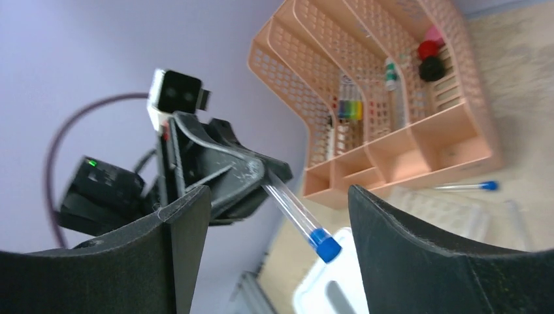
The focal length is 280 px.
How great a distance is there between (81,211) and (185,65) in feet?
1.51

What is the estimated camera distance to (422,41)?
1.811 ft

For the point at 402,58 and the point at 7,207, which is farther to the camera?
the point at 7,207

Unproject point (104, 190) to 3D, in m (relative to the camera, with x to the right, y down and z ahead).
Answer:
(-0.166, 0.027, 0.263)

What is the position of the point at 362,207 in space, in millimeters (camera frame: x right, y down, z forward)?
(35, 20, 124)

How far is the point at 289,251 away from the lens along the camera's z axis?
70.1 centimetres

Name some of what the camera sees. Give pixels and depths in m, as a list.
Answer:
- blue cap (325,244): 0.155 m

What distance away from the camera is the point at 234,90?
696mm

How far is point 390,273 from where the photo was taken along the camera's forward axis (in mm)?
92

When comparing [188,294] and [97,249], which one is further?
[188,294]

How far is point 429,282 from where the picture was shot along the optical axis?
0.07 metres

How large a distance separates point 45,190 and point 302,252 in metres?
0.55

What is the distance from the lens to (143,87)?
60.8 cm

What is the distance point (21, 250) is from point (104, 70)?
15.72 inches

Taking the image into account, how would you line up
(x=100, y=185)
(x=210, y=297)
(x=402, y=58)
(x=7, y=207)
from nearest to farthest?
(x=100, y=185), (x=402, y=58), (x=7, y=207), (x=210, y=297)

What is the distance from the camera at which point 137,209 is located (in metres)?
0.28

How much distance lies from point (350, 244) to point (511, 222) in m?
0.26

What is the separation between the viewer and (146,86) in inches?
24.01
